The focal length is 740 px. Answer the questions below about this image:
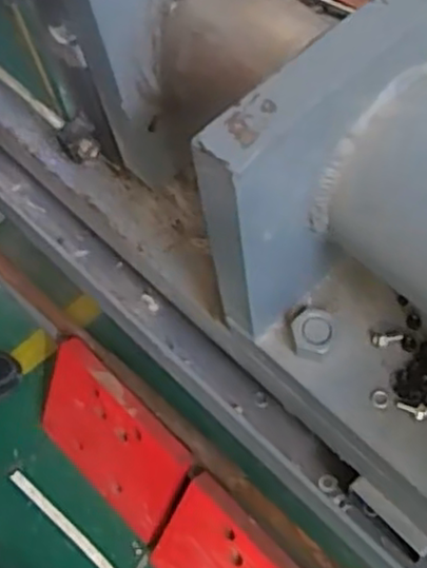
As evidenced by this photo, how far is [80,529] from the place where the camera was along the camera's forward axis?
1.173m

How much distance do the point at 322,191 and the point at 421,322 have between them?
0.114 m

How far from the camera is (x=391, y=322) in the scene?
1.378ft

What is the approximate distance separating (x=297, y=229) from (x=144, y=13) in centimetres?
14.6

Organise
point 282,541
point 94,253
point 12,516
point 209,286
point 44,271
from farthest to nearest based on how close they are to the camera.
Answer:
point 44,271, point 12,516, point 282,541, point 94,253, point 209,286

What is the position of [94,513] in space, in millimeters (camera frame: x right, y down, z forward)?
(-190, 369, 1186)

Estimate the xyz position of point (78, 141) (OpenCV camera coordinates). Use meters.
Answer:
(-0.087, -0.092, 0.492)

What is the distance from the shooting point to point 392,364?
1.334 ft

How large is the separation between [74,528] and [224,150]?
1.012m

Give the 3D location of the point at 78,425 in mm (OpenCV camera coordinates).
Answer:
(-210, 222, 1164)

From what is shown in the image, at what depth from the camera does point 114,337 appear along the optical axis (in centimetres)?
133.4

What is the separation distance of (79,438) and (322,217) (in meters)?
0.896

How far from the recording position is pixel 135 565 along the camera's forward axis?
3.711 ft

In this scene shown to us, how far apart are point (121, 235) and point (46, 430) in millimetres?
800

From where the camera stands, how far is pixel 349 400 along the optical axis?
0.401 metres

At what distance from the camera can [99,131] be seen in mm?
491

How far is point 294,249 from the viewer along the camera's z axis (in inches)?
14.93

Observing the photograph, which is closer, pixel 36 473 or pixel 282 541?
pixel 282 541

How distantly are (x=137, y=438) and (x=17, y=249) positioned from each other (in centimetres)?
51.6

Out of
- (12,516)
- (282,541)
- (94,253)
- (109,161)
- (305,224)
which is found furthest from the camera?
(12,516)

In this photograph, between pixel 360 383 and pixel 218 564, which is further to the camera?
pixel 218 564

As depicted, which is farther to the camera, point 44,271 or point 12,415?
point 44,271

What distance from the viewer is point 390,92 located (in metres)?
0.334
